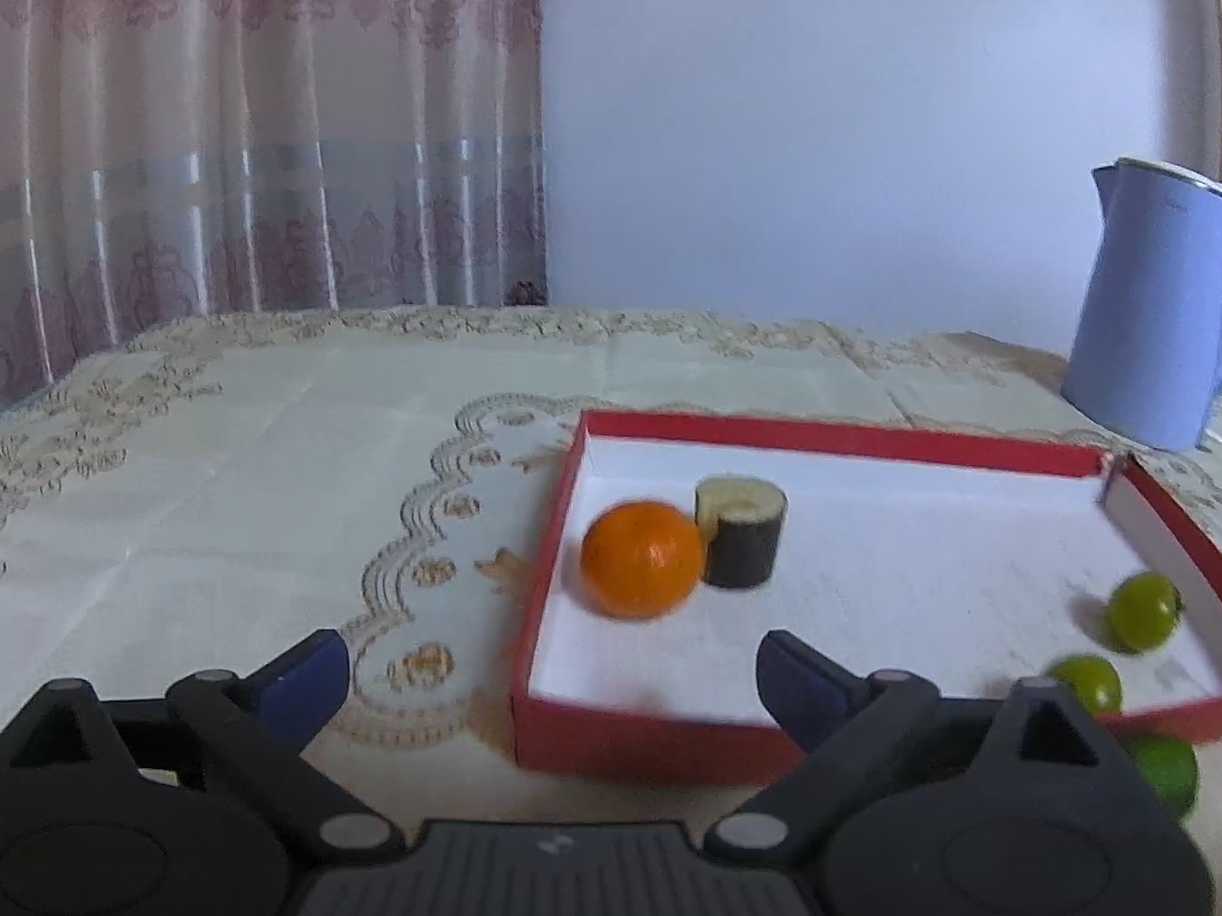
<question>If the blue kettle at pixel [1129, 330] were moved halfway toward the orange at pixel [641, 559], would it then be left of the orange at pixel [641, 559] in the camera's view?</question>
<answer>no</answer>
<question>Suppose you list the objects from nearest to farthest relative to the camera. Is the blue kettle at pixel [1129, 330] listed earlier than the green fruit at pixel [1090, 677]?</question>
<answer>no</answer>
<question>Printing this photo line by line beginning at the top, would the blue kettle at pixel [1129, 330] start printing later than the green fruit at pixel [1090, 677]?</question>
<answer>no</answer>
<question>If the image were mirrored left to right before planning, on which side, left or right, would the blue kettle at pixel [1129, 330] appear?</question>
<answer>left</answer>
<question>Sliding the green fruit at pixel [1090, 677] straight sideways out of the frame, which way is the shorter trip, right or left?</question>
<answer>right</answer>
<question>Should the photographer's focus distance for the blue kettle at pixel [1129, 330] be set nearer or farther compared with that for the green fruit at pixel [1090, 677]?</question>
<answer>farther</answer>
